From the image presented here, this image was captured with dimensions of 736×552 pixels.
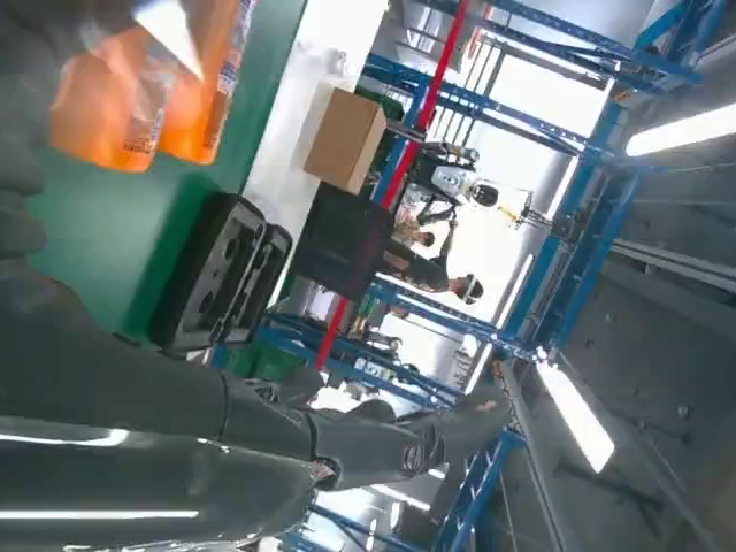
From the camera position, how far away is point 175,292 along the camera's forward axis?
29.19 inches

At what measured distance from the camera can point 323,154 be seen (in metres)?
1.220

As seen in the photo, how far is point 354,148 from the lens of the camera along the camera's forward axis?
1.206 m

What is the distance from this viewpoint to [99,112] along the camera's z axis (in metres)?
0.391
